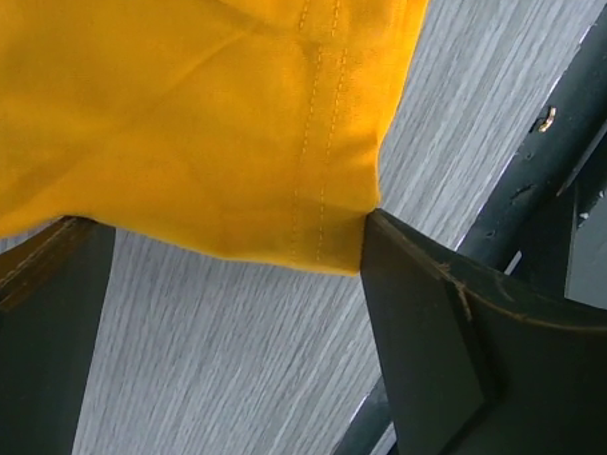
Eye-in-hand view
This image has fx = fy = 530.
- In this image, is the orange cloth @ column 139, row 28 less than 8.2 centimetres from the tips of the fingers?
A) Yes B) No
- A
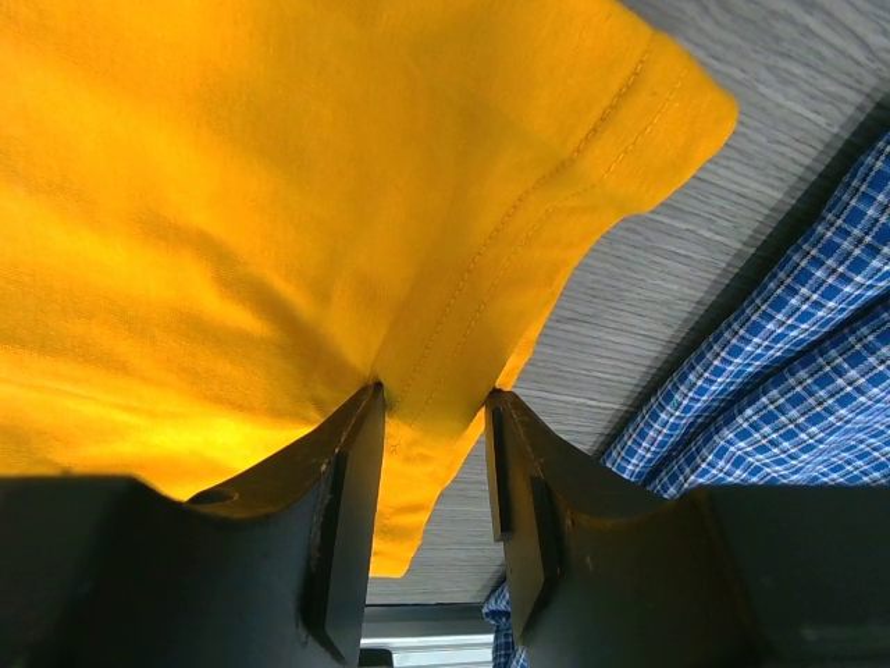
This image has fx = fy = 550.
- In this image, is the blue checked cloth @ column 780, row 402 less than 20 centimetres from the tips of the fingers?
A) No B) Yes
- B
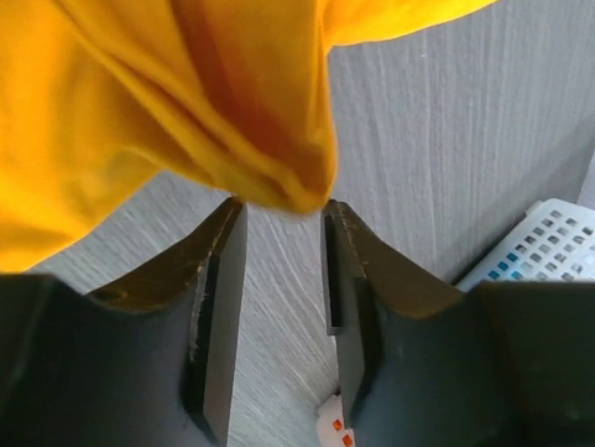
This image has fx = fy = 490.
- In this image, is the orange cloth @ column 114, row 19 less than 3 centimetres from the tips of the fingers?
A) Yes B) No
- B
